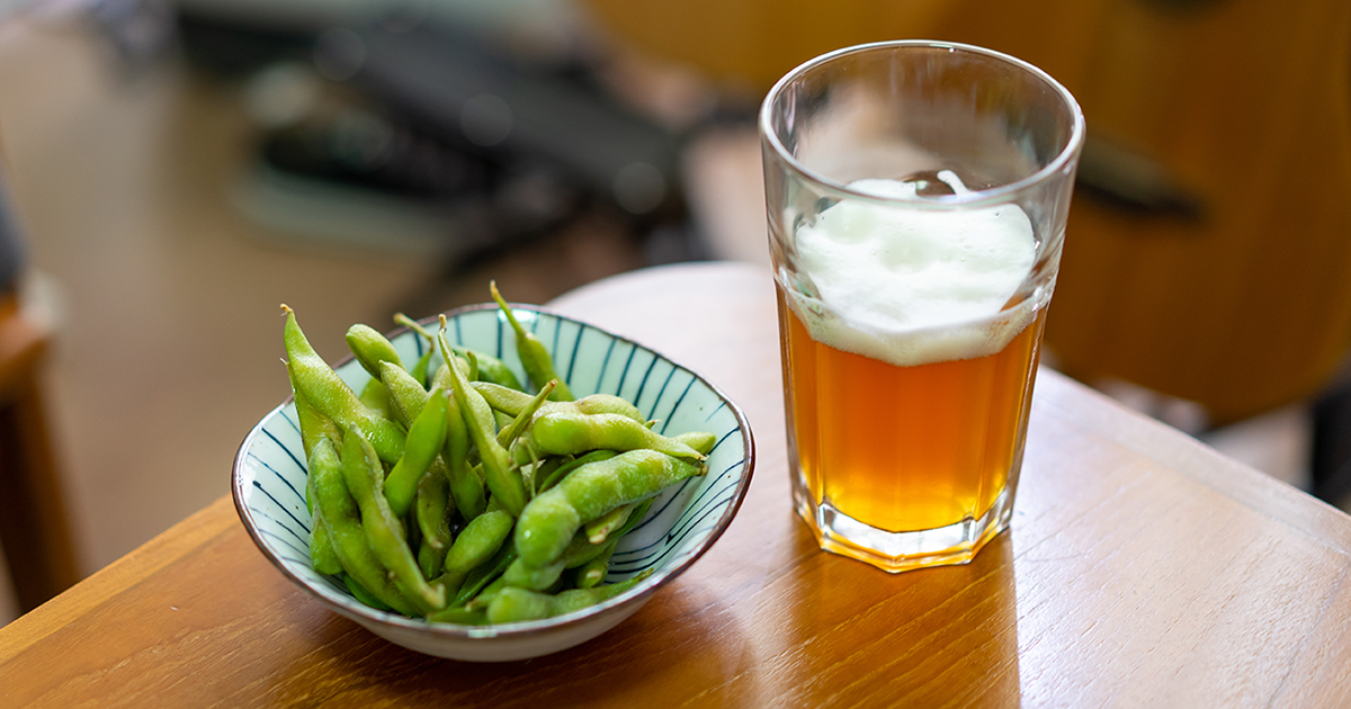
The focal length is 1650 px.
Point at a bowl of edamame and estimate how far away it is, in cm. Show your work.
Location: (491, 478)
Edges: (231, 482), (750, 474)
Apparent size = sqrt((750 - 231)^2 + (482 - 474)^2) = 519 px
Real size ≈ 14.2 cm
Depth = focal length * real size / apparent size = 1650 * 14.2 / 519 = 45.1 cm
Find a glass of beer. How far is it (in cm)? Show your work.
Location: (913, 288)
Edges: (893, 572), (925, 45)
Apparent size = sqrt((925 - 893)^2 + (572 - 45)^2) = 528 px
Real size ≈ 15.1 cm
Depth = focal length * real size / apparent size = 1650 * 15.1 / 528 = 47.2 cm
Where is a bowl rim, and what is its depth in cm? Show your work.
Location: (506, 627)
Edges: (255, 541), (749, 488)
Apparent size = sqrt((749 - 255)^2 + (541 - 488)^2) = 497 px
Real size ≈ 12.4 cm
Depth = focal length * real size / apparent size = 1650 * 12.4 / 497 = 41.2 cm
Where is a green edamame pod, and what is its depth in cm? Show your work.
Location: (486, 440)
Edges: (441, 316), (519, 513)
Apparent size = sqrt((519 - 441)^2 + (513 - 316)^2) = 212 px
Real size ≈ 5.7 cm
Depth = focal length * real size / apparent size = 1650 * 5.7 / 212 = 44.4 cm
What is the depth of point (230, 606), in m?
0.472
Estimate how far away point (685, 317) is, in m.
0.593
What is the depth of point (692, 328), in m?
0.588
